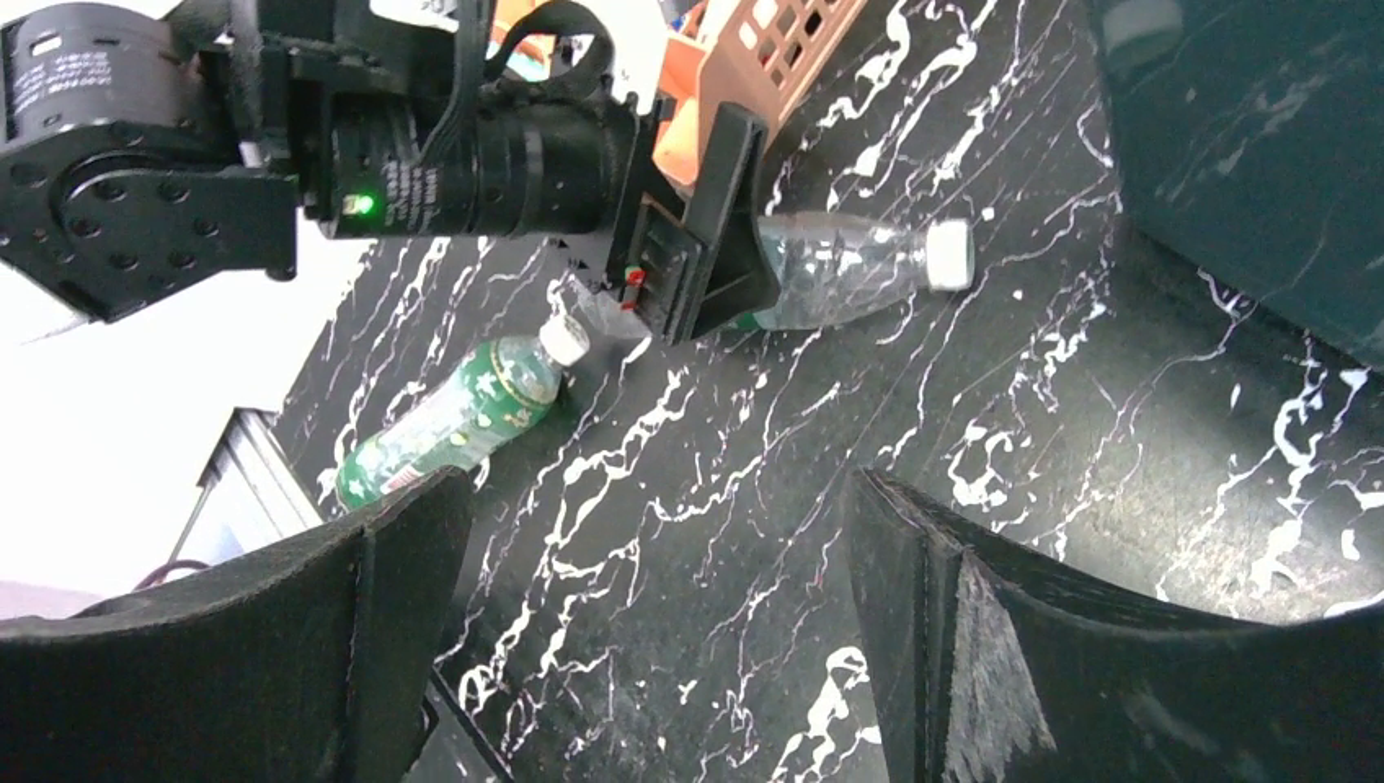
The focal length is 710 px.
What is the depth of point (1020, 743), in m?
0.072
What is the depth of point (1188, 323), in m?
0.316
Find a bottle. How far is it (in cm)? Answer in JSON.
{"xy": [492, 400], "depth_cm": 45.4}
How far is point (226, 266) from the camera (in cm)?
21.7
